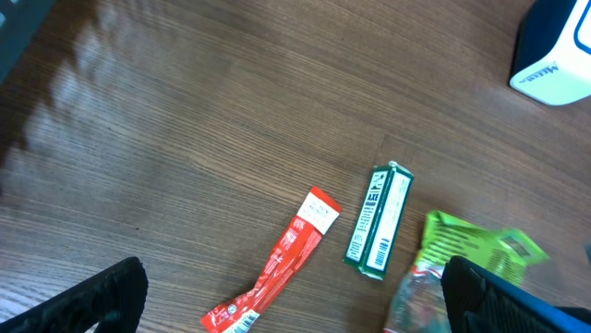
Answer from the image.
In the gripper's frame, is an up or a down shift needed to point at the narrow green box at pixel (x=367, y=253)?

down

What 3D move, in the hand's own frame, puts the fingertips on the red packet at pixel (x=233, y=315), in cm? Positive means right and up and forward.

-5.0, -13.8, +9.1

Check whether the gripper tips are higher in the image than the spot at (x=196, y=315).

yes

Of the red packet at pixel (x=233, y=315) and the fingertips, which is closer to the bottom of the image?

the red packet at pixel (x=233, y=315)

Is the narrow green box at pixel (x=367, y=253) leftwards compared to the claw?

no

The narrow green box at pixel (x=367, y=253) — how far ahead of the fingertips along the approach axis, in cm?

12.4

